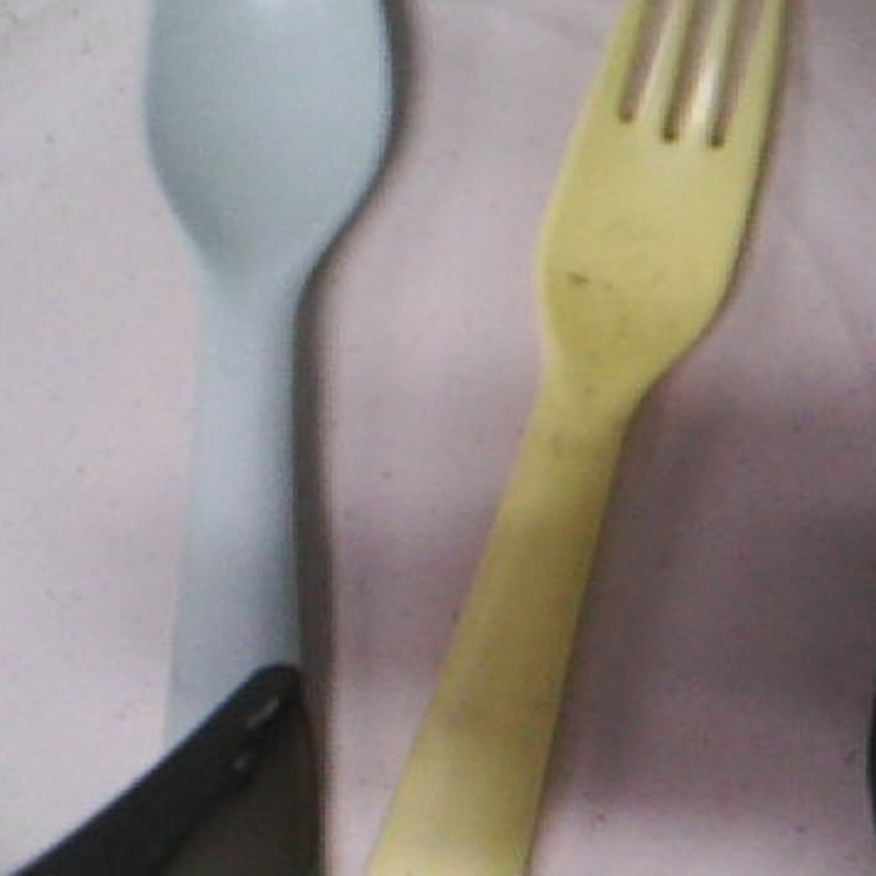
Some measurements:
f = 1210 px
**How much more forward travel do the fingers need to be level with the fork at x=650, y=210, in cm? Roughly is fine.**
6 cm

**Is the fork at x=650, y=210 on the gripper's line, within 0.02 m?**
No

